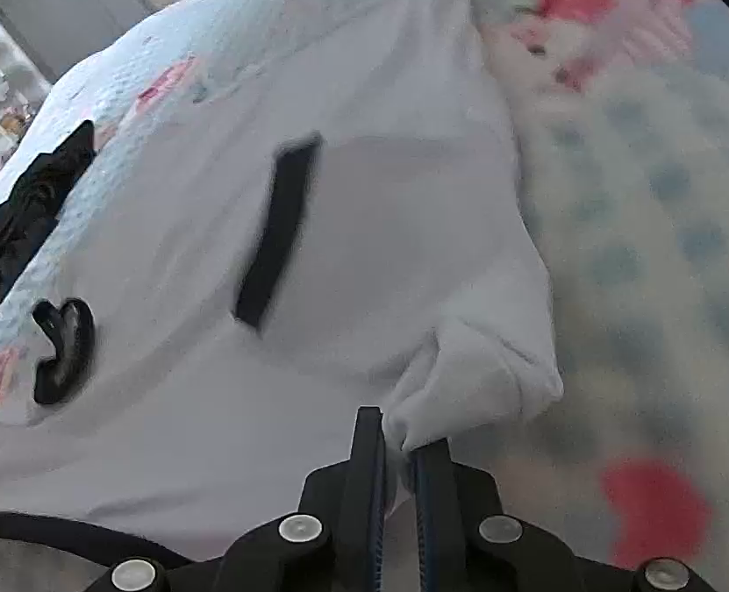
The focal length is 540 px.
1. Let me know the depth of the spot at x=111, y=317. Reply in plain English.
About 300 mm.
2. Let me know the depth of the spot at x=577, y=72. Reply in plain English.
About 247 mm.
3. Let me know the depth of the spot at x=675, y=346. Reply in plain English.
About 135 mm.
